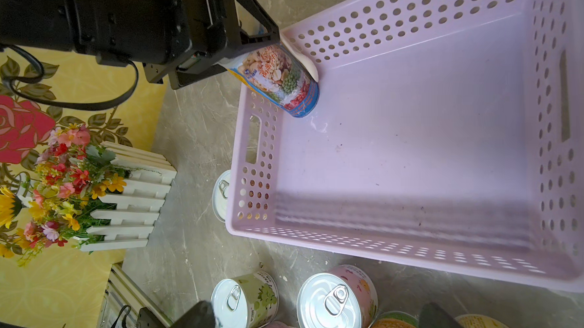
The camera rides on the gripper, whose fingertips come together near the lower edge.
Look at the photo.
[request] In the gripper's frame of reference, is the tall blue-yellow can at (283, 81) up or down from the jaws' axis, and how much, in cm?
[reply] 7.4cm up
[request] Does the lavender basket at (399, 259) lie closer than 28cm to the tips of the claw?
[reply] Yep
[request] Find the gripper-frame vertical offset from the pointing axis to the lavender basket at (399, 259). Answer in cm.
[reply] 4.7cm down
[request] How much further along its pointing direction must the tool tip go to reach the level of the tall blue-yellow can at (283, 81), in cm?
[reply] 25.2cm
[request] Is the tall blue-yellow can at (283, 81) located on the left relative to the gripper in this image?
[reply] Yep
